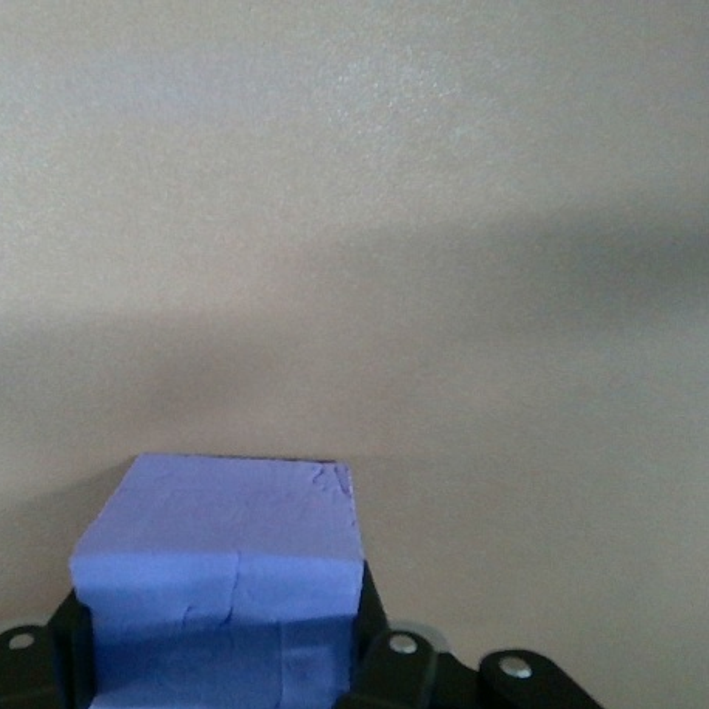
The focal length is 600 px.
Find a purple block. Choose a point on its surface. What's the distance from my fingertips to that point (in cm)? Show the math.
Where the fingertips would meet: at (230, 604), depth ~ 16.4 cm
Purple block: at (217, 571), depth ~ 12.7 cm
Ahead = object depth - fingertip depth = 12.7 - 16.4 = -3.7 cm
Right of the fingertips ~ 0.0 cm
Down from the fingertips ~ -2.1 cm
Total distance = sqrt(ahead**2 + right**2 + down**2) = sqrt((-3.7)**2 + 0.0**2 + (-2.1)**2) = 4.3 cm
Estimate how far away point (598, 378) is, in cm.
17.8
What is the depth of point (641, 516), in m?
0.190
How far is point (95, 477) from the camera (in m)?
0.179
